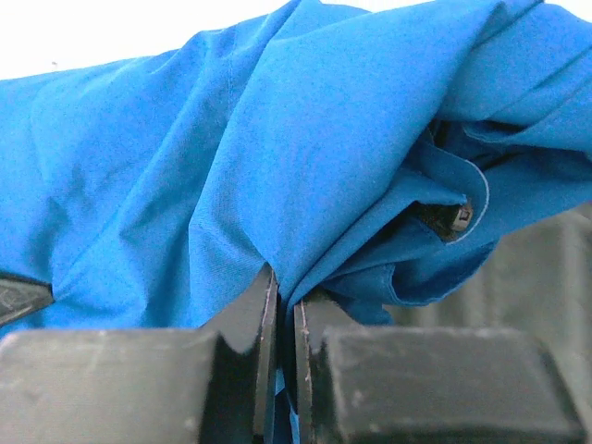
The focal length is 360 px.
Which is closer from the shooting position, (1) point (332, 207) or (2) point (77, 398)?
(2) point (77, 398)

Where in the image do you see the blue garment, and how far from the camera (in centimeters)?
(231, 157), 12.4 centimeters

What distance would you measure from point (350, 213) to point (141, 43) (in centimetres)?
74.2

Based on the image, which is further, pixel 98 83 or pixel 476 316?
pixel 476 316

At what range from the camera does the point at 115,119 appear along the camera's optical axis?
6.61 inches

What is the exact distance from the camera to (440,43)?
93 mm

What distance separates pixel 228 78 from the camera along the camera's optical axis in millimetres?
143

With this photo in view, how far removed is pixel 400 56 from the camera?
0.096 meters

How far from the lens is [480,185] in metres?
0.109

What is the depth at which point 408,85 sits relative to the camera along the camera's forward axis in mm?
95

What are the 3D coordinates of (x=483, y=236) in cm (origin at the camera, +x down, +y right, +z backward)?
(0.3, 6.3, -11.9)

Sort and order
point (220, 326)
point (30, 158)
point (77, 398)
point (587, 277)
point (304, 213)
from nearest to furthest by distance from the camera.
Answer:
point (77, 398)
point (220, 326)
point (304, 213)
point (30, 158)
point (587, 277)

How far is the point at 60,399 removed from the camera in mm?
31

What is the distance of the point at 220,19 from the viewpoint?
23.75 inches

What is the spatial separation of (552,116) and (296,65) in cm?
7.3

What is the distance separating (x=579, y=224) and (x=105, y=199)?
424 millimetres

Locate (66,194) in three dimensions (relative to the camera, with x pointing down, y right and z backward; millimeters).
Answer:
(-16, -116, -186)

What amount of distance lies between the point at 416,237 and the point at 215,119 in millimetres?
92
